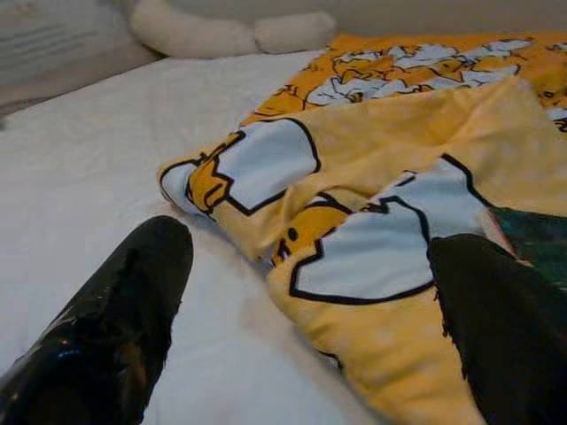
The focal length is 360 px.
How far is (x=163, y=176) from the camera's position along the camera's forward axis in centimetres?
40.0

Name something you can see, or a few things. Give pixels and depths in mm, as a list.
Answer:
- book [532, 243]: 249 mm

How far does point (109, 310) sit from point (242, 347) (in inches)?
9.23

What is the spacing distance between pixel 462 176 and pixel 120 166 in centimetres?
50.8

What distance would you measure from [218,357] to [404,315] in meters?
0.14

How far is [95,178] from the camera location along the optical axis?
565 mm

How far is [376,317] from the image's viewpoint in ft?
0.73

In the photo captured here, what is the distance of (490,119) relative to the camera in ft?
1.05

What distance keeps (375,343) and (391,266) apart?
5.8 centimetres

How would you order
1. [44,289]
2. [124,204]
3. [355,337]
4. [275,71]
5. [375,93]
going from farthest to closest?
1. [275,71]
2. [375,93]
3. [124,204]
4. [44,289]
5. [355,337]

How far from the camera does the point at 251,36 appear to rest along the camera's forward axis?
47.93 inches

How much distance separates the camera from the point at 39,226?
0.47 m

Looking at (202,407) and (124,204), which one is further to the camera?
(124,204)

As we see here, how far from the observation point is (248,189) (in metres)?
0.33

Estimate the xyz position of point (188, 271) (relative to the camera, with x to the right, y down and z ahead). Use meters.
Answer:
(-0.026, 0.017, 0.101)

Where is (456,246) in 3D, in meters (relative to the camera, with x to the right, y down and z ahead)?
(0.044, 0.009, 0.092)

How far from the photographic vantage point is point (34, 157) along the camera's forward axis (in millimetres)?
677

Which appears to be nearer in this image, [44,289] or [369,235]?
[369,235]
